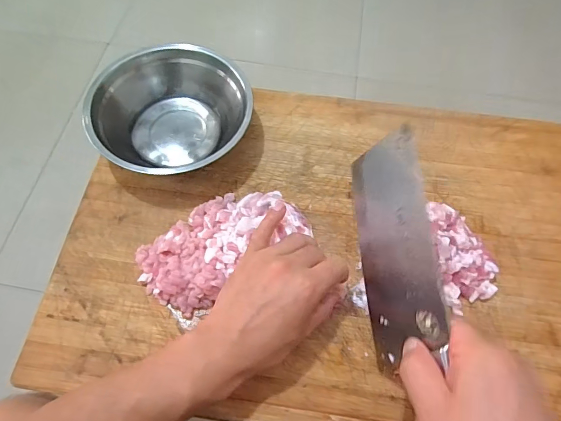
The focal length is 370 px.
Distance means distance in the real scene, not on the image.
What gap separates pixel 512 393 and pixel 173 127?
41.7 centimetres

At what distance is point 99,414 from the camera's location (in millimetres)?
254

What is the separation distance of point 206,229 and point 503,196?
34.4 cm

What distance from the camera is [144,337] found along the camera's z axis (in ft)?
1.170

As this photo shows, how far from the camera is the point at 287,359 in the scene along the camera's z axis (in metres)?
0.358

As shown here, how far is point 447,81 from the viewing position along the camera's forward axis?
4.367 ft

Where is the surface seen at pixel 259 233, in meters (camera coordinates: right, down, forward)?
(-0.020, 0.021, 0.342)

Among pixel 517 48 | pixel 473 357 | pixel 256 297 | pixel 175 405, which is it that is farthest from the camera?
pixel 517 48

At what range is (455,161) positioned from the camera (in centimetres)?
46.6

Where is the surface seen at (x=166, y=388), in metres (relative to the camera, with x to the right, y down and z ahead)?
(-0.083, 0.130, 0.268)

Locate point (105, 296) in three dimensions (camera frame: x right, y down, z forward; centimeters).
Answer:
(-17.8, 8.7, 37.1)

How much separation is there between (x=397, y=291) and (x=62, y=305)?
1.043 ft

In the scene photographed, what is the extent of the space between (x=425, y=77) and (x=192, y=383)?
4.453 ft

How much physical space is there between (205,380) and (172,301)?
111mm

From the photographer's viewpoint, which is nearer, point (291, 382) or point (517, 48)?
point (291, 382)

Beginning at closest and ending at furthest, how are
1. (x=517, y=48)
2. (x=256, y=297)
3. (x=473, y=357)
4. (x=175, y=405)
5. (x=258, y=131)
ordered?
(x=473, y=357), (x=175, y=405), (x=256, y=297), (x=258, y=131), (x=517, y=48)

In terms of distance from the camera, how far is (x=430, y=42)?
4.393 feet

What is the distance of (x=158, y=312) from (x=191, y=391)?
114 millimetres

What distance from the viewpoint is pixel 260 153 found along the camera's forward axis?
45.9 centimetres

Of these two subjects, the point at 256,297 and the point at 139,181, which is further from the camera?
the point at 139,181

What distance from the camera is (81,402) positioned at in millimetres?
257

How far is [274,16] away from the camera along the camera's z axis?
1329 millimetres

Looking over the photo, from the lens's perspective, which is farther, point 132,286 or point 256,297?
point 132,286
